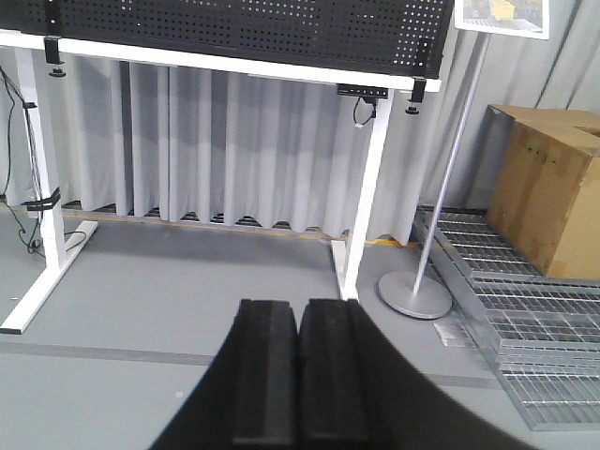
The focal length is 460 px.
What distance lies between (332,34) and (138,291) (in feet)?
3.585

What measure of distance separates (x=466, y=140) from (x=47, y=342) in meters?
1.827

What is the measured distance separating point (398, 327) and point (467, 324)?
0.832 ft

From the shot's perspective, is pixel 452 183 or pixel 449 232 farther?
pixel 452 183

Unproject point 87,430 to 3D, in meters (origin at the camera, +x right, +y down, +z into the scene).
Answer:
(-0.505, 0.528, 1.122)

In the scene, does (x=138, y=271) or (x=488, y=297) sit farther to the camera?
(x=138, y=271)

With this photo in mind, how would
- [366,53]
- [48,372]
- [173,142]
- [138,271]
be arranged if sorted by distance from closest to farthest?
[366,53], [48,372], [138,271], [173,142]

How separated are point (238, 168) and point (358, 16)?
1.009 metres

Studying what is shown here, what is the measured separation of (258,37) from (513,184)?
123.2 cm

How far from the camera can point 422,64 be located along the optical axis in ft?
3.840

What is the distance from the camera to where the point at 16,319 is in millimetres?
1429

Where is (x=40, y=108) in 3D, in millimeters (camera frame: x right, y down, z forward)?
(-775, -312, 1405)

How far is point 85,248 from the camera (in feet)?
6.057

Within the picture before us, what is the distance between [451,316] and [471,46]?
3.526ft

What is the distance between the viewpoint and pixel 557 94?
2.012 metres

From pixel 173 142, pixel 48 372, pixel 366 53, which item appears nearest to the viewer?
pixel 366 53

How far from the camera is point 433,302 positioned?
1.734 meters

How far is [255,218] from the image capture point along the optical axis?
2137 mm

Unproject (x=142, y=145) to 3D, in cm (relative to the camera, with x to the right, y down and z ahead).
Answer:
(-64.9, -27.3, 192.9)

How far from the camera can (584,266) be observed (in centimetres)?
160.3

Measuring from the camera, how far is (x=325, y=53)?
114.1cm

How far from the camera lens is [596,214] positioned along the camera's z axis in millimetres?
1505

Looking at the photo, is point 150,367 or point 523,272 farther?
point 523,272
